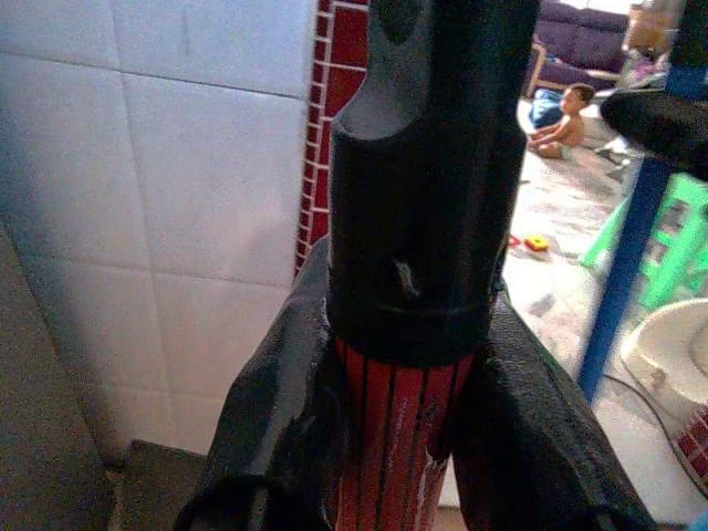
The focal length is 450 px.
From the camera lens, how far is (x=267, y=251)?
20.43 inches

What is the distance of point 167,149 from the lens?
17.81 inches

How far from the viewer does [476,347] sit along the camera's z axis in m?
0.065

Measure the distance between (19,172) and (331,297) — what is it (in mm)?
548

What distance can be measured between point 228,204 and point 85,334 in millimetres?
311

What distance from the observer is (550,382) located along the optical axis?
0.061 meters

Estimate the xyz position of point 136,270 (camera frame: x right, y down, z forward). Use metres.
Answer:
(-0.268, 0.009, 0.546)

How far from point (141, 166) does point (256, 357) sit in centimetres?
46.5

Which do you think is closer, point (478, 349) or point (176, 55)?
point (478, 349)

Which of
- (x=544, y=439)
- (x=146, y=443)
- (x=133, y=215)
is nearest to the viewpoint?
(x=544, y=439)

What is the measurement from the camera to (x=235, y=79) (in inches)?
16.16

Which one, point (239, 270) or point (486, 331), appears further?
point (239, 270)

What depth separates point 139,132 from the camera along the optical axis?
1.452ft

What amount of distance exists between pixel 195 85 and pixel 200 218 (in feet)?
0.470

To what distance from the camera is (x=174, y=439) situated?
757mm

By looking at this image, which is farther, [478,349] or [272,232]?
[272,232]

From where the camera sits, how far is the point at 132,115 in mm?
433

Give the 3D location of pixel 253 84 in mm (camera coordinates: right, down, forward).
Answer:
(-95, -163, 412)

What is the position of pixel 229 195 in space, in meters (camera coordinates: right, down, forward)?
(-0.136, -0.072, 0.480)

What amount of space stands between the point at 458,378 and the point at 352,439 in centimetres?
2.0

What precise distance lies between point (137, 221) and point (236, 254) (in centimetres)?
11.3

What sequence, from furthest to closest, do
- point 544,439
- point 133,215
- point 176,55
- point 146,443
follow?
1. point 146,443
2. point 133,215
3. point 176,55
4. point 544,439

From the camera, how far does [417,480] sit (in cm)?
7.5
